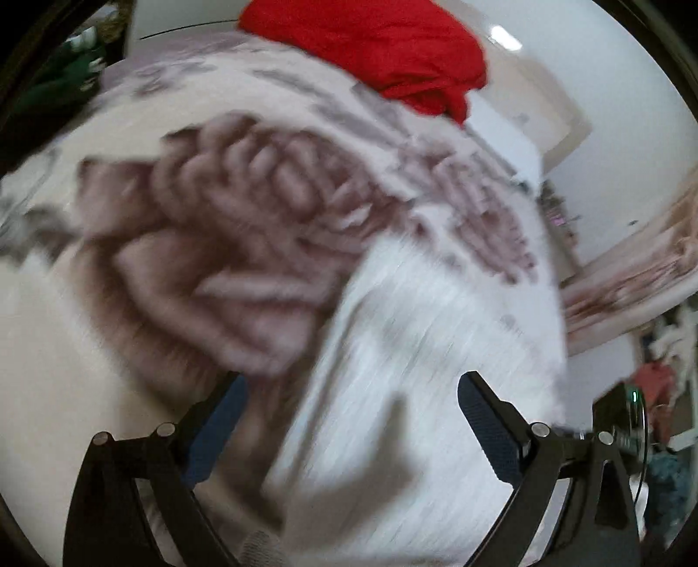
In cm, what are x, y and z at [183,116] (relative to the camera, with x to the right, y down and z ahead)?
(-23.7, -25.7, 26.0)

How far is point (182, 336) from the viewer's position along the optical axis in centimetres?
18.7

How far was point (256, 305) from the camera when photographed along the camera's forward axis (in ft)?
0.76

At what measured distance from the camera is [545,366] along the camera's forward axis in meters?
0.46

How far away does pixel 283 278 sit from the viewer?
257mm

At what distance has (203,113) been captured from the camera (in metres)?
0.28

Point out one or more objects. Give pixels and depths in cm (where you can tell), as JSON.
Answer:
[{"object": "fluffy white garment", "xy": [436, 358]}, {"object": "rose-patterned blanket", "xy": [210, 244], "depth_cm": 22.8}, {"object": "red garment", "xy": [384, 52]}]

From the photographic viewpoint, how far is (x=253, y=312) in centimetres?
22.9

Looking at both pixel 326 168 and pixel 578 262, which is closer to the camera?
pixel 326 168

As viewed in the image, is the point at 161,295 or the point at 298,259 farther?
the point at 298,259

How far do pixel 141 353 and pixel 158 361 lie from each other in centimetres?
1.7

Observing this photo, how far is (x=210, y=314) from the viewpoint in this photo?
20.7cm

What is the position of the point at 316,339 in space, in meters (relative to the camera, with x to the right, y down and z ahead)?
(-0.032, 0.040, 0.250)

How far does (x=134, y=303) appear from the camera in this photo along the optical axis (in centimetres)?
17.2

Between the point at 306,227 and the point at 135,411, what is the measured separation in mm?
255

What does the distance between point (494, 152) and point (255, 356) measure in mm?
1126

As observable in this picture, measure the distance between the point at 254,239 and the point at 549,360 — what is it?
63.5cm

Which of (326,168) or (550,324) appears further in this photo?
(550,324)
